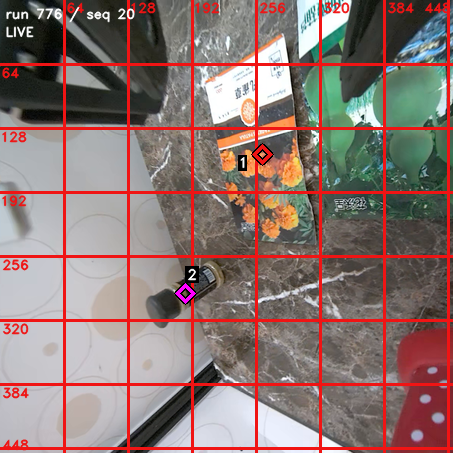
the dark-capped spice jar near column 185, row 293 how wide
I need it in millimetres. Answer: About 35 mm, judging by the image.
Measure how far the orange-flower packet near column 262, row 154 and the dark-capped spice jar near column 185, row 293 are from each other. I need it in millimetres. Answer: ~193 mm
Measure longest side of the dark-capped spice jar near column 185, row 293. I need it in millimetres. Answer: It's about 111 mm long.
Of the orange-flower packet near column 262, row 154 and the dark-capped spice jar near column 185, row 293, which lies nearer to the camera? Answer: The orange-flower packet is nearer.
